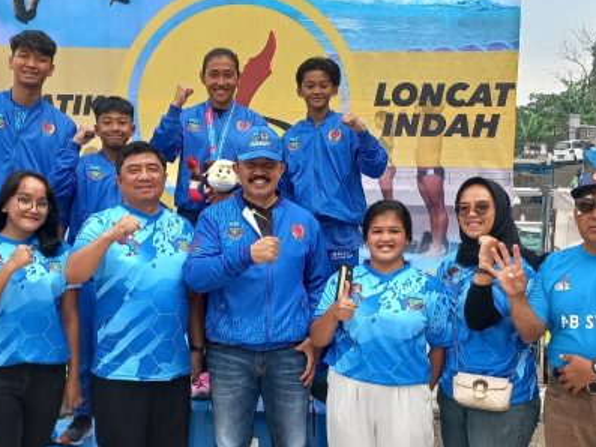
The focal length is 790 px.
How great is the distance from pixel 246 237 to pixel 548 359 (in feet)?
3.68

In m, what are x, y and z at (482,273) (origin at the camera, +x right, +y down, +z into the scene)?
(0.60, 0.16, 2.63)

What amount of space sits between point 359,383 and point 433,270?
8.58 ft

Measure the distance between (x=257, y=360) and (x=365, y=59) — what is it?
121 inches

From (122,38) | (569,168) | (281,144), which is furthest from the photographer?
(569,168)

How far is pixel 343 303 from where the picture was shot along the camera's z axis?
2665 mm

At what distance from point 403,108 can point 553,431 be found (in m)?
3.05

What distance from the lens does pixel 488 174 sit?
5.40m

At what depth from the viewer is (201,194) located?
338 centimetres

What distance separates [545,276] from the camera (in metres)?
2.77

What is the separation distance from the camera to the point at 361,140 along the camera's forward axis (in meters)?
3.44

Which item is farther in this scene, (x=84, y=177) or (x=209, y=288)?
(x=84, y=177)

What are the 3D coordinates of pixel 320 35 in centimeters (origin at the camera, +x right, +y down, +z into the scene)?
(15, -128, 541)

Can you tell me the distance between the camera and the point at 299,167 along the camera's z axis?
350 centimetres

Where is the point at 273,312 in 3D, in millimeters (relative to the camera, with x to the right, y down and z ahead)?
(-88, 321, 2828)

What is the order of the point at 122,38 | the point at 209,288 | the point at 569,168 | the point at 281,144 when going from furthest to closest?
1. the point at 569,168
2. the point at 122,38
3. the point at 281,144
4. the point at 209,288

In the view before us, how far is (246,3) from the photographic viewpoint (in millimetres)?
5390

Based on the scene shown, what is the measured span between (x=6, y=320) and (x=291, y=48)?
3332 millimetres

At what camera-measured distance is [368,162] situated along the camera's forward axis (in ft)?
11.5

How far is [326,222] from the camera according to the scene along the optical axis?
351 cm

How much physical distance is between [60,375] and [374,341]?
1117 mm

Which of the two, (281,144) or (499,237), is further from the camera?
(281,144)

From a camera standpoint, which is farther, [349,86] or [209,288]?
[349,86]
